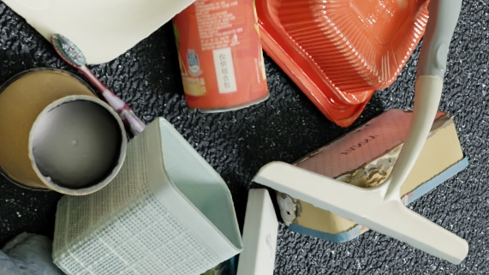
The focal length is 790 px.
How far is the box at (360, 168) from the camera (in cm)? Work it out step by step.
Opposite edges: (281, 223), (455, 126)
Physical span ~ 18.2 cm
Apparent span = sqrt((455 - 281)**2 + (223 - 126)**2) = 199 px
Depth = focal length * physical span / apparent span = 790 * 18.2 / 199 = 72.3 cm
